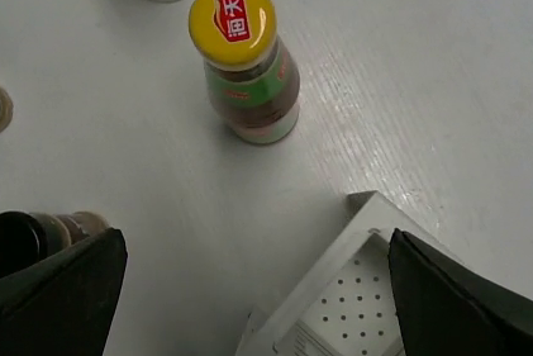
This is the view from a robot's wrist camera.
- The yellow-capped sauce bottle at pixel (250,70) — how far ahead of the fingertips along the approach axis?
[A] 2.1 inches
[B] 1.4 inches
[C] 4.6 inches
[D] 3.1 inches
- D
